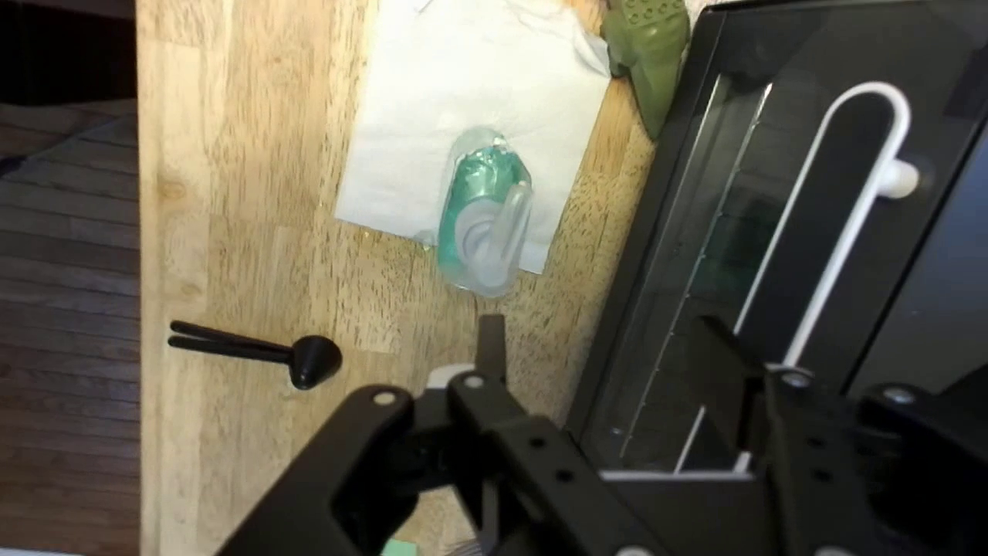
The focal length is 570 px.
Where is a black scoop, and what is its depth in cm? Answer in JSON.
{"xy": [316, 359], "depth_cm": 38.8}
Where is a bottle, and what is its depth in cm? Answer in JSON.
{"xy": [479, 225], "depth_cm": 24.4}
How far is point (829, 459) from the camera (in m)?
0.091
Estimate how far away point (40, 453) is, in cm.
144.3
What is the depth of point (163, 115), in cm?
34.2
